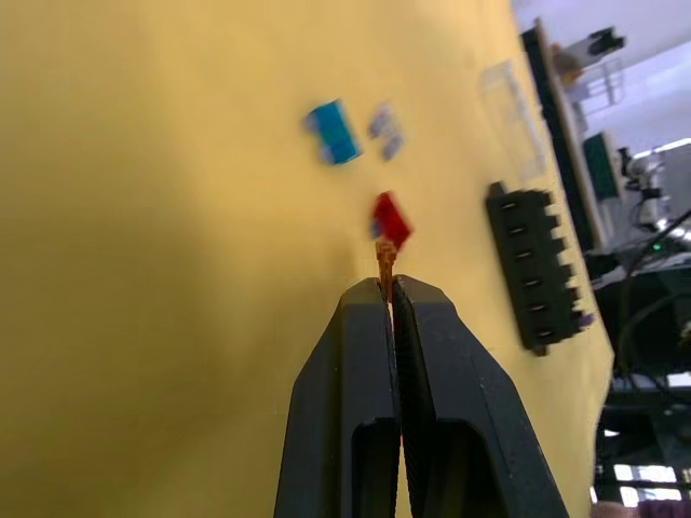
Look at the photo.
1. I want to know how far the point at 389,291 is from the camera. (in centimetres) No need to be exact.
The point at 389,291 is at a depth of 10 cm.
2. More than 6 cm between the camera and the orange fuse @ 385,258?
Yes
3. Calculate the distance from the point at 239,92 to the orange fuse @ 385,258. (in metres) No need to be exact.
The orange fuse @ 385,258 lies at a distance from the point at 239,92 of about 0.06 m.
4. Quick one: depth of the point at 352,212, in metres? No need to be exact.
The point at 352,212 lies at roughly 0.13 m from the camera.
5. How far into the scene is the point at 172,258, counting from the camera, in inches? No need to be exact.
Seen from the camera, the point at 172,258 lies at a depth of 3 in.
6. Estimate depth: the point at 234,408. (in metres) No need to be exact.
In this image, the depth of the point at 234,408 is roughly 0.08 m.
